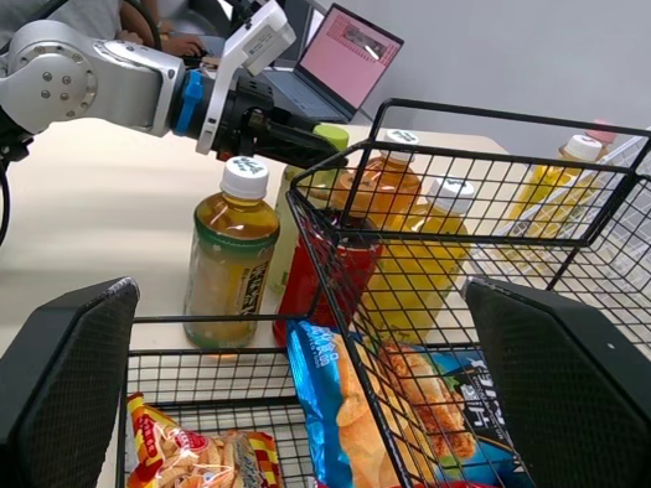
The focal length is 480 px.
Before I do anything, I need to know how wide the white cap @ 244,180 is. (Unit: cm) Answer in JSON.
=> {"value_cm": 2.8}
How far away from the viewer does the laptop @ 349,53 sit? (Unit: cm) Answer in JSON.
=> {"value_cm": 122.7}
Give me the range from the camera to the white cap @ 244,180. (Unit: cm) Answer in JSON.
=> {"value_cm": 29.6}
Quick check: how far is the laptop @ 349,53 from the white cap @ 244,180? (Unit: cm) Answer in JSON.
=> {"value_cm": 105.8}
